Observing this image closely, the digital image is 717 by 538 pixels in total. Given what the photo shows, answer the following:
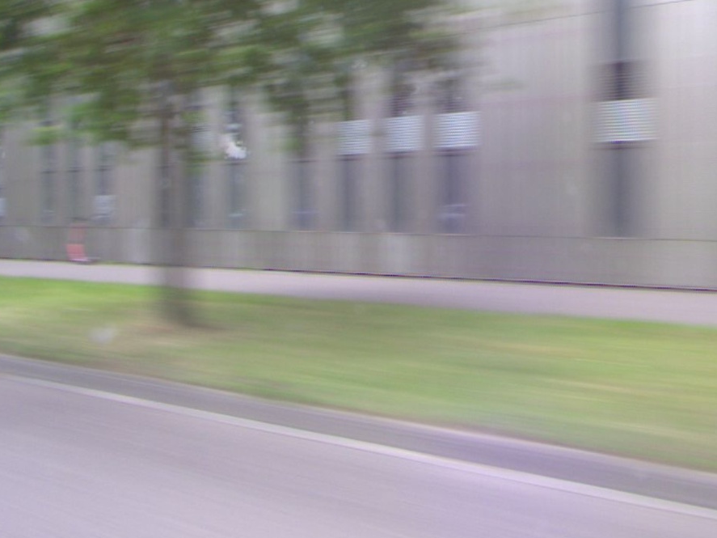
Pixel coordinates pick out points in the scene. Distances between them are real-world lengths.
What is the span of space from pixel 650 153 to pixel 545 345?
5.70 m

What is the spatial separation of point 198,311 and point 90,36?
12.8 feet

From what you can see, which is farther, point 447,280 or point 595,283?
point 447,280

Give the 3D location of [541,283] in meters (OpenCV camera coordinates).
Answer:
(3.25, 0.27, 13.88)

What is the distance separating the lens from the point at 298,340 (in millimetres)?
8678

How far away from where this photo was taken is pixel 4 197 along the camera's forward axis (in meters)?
25.9

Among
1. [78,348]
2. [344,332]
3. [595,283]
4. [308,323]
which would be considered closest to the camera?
[78,348]

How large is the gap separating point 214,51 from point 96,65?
5.31 ft

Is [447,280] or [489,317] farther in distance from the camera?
[447,280]

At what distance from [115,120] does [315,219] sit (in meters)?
5.93

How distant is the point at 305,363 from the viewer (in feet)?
24.5

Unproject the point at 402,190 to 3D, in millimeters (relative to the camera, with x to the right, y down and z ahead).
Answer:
(893, -1505, 15905)

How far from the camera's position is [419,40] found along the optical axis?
11.8m

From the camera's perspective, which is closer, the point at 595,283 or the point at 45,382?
the point at 45,382

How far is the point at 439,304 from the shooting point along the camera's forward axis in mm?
11786

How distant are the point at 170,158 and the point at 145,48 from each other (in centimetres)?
379

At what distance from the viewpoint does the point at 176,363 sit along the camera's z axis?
304 inches

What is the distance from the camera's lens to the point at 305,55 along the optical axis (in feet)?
41.4

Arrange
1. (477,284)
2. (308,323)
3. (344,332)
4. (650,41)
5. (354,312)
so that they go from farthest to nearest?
(477,284), (650,41), (354,312), (308,323), (344,332)

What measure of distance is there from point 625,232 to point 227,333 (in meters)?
6.94

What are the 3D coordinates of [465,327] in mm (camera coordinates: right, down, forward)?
(1290, 677, 9550)

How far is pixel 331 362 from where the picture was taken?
7.61m

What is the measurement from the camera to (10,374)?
28.3ft
